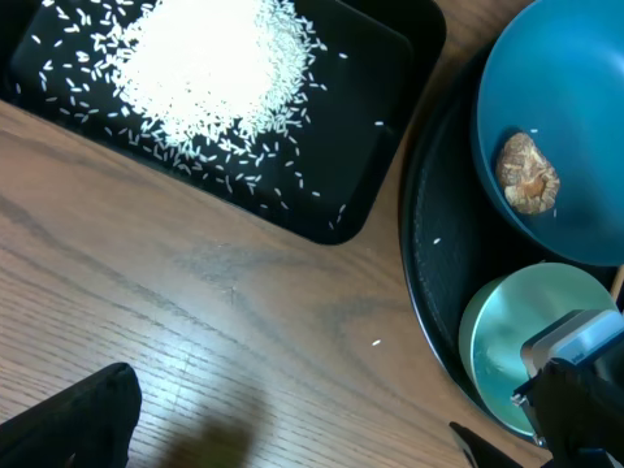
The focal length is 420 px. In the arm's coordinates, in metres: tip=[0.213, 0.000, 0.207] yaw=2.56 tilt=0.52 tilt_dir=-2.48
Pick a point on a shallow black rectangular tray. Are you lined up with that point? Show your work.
Shallow black rectangular tray: pixel (389, 34)
Spot straight below the gripper: (283, 288)
Error right in the picture: about 0.077 m
Error up in the picture: about 0.196 m
Picture right, in the arm's axes = (cos(yaw), sin(yaw)) = (cos(2.56), sin(2.56)) = (-0.836, 0.549)
Picture up, in the arm's axes = (-sin(yaw), cos(yaw)) = (-0.549, -0.836)
Move = error right * picture right + error up * picture up = 0.077 * (-0.836, 0.549) + 0.196 * (-0.549, -0.836) = (-0.172, -0.122) m
Target = tip + move = (0.213, 0.000) + (-0.172, -0.122) = (0.041, -0.122) m
Length of the move = sqrt((-0.172)^2 + (-0.122)^2) = 0.211 m
Lined up (within 0.02 m)? 0.211 >= 0.02, so no
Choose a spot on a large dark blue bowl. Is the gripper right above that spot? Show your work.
Large dark blue bowl: pixel (599, 82)
Spot straight below the gripper: (283, 288)
Error right in the picture: about 0.256 m
Error up in the picture: about 0.169 m
Picture right, in the arm's axes = (cos(yaw), sin(yaw)) = (cos(2.56), sin(2.56)) = (-0.836, 0.549)
Picture up, in the arm's axes = (-sin(yaw), cos(yaw)) = (-0.549, -0.836)
Move = error right * picture right + error up * picture up = 0.256 * (-0.836, 0.549) + 0.169 * (-0.549, -0.836) = (-0.307, -0.001) m
Target = tip + move = (0.213, 0.000) + (-0.307, -0.001) = (-0.094, -0.001) m
Length of the move = sqrt((-0.307)^2 + (-0.001)^2) = 0.307 m
Lined up (within 0.02 m)? 0.307 >= 0.02, so no
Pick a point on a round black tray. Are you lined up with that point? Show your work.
Round black tray: pixel (463, 247)
Spot straight below the gripper: (283, 288)
Error right in the picture: about 0.138 m
Error up in the picture: about 0.032 m
Picture right, in the arm's axes = (cos(yaw), sin(yaw)) = (cos(2.56), sin(2.56)) = (-0.836, 0.549)
Picture up, in the arm's axes = (-sin(yaw), cos(yaw)) = (-0.549, -0.836)
Move = error right * picture right + error up * picture up = 0.138 * (-0.836, 0.549) + 0.032 * (-0.549, -0.836) = (-0.133, 0.049) m
Target = tip + move = (0.213, 0.000) + (-0.133, 0.049) = (0.080, 0.049) m
Length of the move = sqrt((-0.133)^2 + 0.049^2) = 0.142 m
Lined up (within 0.02 m)? 0.142 >= 0.02, so no
